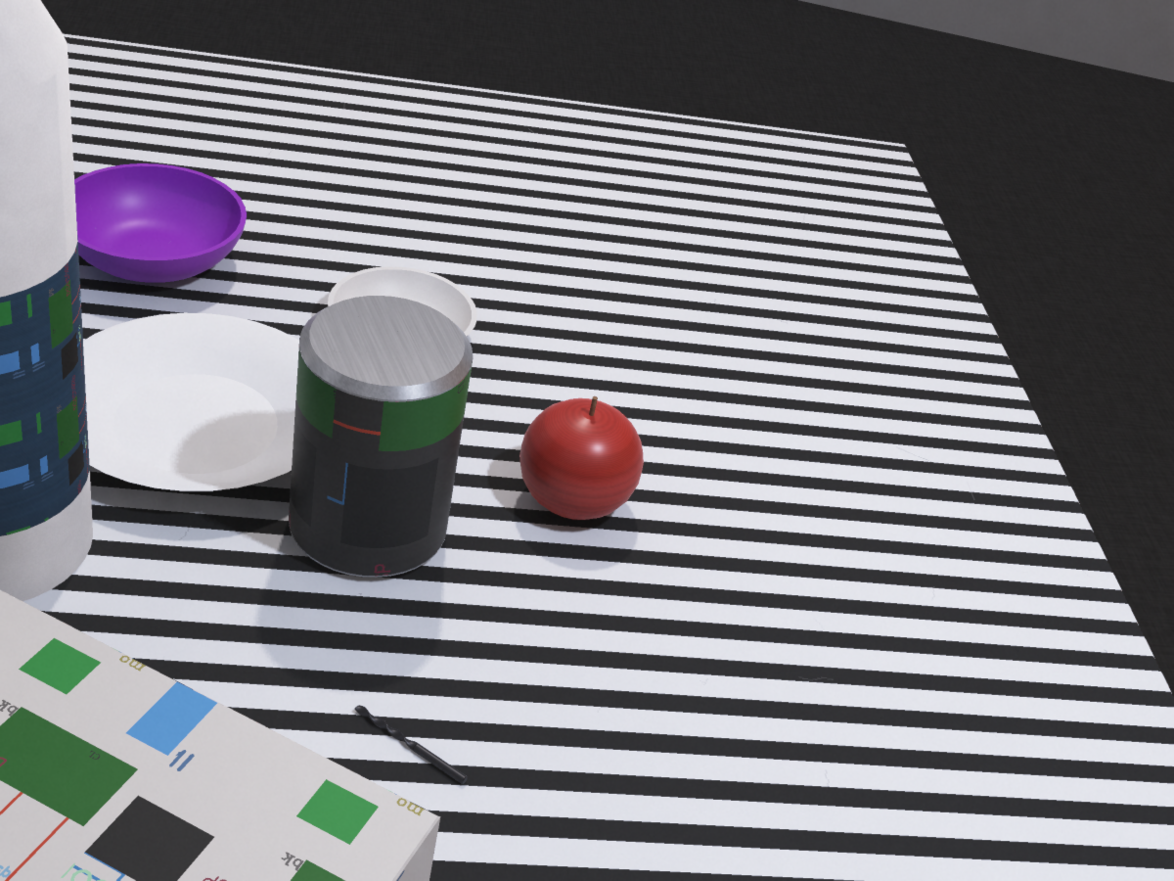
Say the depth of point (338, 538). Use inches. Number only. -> 25.4
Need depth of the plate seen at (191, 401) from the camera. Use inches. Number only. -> 28.8
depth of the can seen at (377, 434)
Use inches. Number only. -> 23.9
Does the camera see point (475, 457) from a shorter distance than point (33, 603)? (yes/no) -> no
